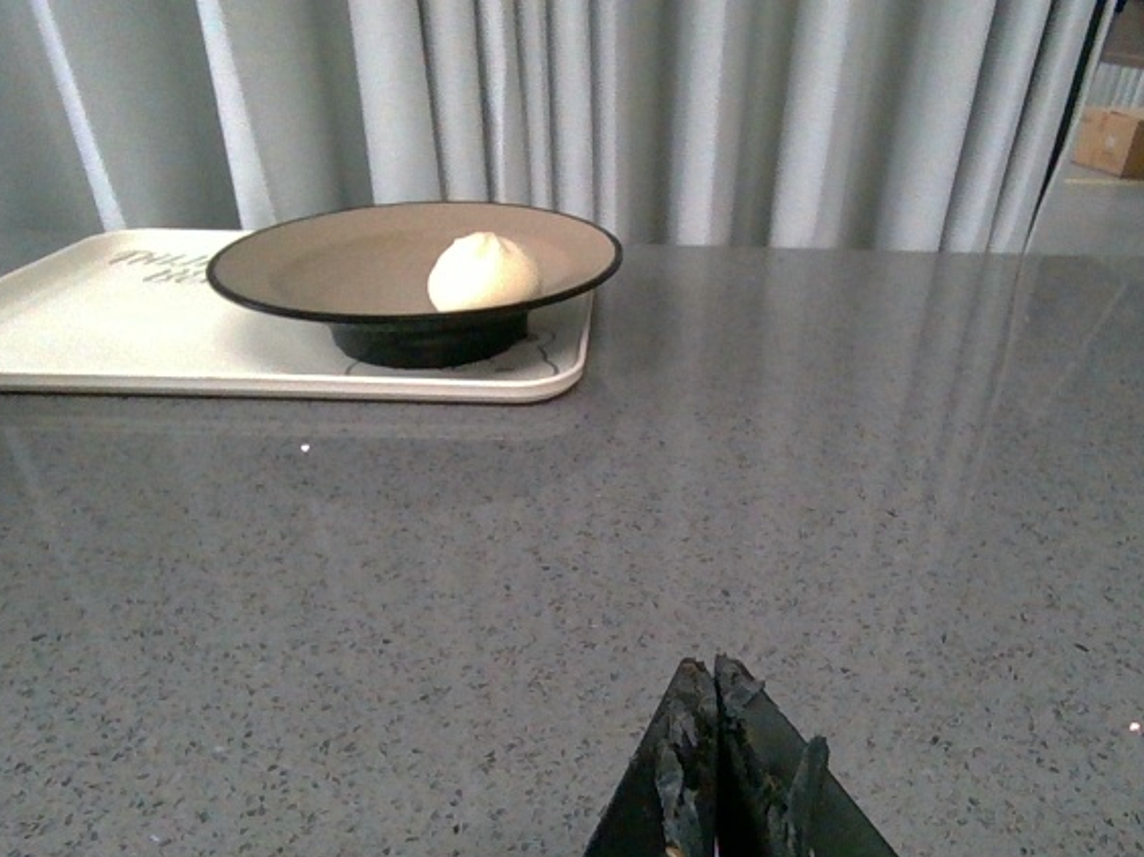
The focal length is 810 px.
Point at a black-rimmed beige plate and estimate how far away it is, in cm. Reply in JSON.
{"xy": [351, 269], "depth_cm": 50.3}
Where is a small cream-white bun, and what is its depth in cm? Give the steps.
Location: (483, 269)
Edge pixels: (430, 275), (535, 264)
Size in pixels = sqrt((535 - 430)^2 + (275 - 264)^2) = 106 px
Real size ≈ 5.4 cm
Depth = focal length * real size / size in pixels = 810 * 5.4 / 106 = 41.3 cm
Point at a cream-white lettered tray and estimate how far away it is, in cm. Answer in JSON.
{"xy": [117, 314], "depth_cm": 51.0}
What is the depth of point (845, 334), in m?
0.512
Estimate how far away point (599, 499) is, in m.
0.337
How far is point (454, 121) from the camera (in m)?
0.626
